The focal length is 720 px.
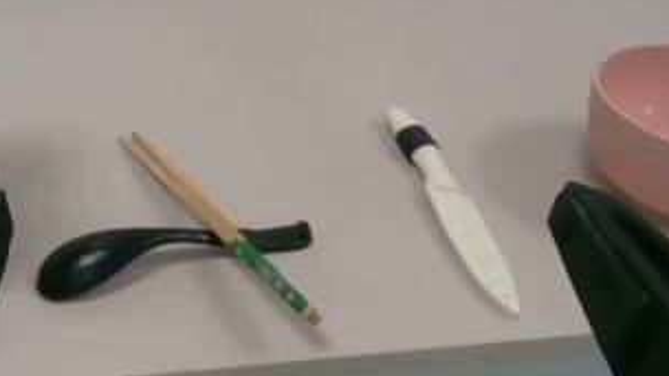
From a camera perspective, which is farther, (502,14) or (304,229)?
(502,14)

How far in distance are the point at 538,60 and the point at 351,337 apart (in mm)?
385

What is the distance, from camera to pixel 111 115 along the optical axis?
1.791 ft

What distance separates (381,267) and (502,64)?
0.976 feet

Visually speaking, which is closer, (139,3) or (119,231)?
(119,231)

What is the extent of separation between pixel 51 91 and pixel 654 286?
0.544 m

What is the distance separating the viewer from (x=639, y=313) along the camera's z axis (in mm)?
106

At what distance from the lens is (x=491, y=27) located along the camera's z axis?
28.60 inches

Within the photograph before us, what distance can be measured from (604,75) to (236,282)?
287mm

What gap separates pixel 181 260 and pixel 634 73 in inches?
13.57

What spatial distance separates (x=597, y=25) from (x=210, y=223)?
49.1 centimetres

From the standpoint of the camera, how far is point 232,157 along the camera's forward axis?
0.515 m

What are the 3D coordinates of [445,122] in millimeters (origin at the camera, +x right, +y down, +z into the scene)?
(83, -50, 578)

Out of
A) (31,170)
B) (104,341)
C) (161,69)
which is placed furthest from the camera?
(161,69)

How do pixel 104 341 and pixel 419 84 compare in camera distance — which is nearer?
pixel 104 341

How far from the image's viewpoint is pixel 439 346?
1.285 feet

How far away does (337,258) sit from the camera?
1.443ft

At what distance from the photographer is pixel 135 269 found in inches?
16.24

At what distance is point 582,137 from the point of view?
1.893ft

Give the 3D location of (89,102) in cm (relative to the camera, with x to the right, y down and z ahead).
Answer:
(-19.6, -6.9, 55.8)

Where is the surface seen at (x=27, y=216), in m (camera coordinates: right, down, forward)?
(-0.199, 0.018, 0.442)

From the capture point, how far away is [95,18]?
2.225 feet

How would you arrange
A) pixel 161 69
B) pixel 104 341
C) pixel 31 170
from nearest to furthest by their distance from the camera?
1. pixel 104 341
2. pixel 31 170
3. pixel 161 69
